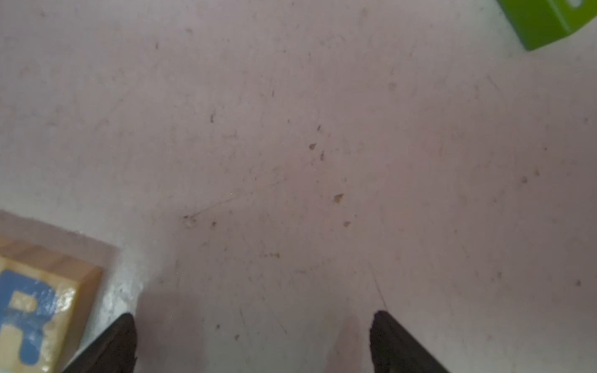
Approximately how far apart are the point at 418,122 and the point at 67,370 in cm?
13.4

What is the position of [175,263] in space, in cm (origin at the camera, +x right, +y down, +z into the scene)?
(-4.5, 2.6, 9.9)

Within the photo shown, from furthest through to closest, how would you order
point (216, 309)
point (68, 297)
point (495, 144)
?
point (495, 144) > point (216, 309) > point (68, 297)

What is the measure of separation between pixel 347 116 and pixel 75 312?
11.3 cm

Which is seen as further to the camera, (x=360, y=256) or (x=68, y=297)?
(x=360, y=256)

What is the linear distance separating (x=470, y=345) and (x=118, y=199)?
5.78 inches

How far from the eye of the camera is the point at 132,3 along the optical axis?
8.9cm

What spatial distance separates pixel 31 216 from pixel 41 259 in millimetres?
16

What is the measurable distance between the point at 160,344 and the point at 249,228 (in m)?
0.051

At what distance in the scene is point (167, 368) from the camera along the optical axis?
10.1 centimetres

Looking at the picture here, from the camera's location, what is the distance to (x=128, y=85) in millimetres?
91

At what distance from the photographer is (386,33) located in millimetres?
112

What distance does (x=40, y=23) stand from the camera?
8.3cm

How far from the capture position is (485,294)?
0.127 m

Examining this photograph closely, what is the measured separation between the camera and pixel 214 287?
10.3 centimetres

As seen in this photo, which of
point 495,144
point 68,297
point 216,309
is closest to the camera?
point 68,297

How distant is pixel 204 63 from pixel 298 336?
101 mm

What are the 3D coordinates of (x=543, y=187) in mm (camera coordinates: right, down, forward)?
(99, 0, 131)

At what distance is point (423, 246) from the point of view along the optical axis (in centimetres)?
12.0

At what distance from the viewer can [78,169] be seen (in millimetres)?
89

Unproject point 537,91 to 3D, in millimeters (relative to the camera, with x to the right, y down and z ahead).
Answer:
(96, -37, 128)
